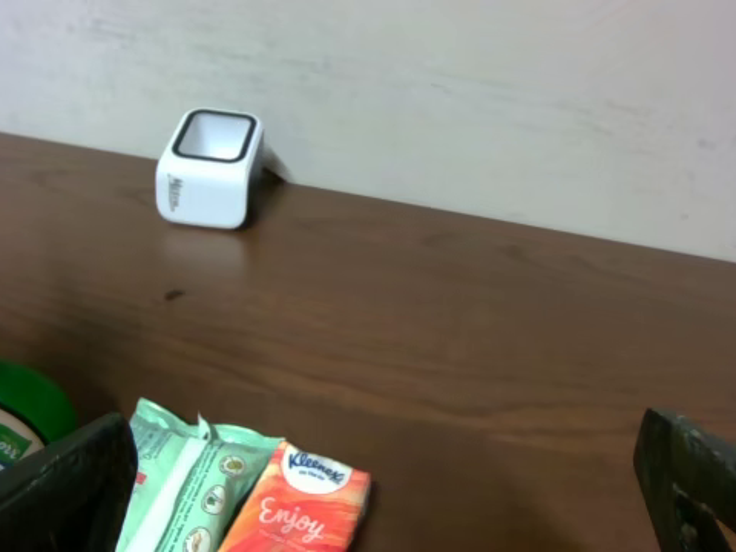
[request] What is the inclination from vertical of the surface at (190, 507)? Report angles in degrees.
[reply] 78 degrees
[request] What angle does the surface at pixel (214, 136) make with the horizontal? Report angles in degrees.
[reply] 29 degrees
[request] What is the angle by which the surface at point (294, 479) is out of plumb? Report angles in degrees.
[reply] 89 degrees
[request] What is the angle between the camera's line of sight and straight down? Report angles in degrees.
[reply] 58 degrees
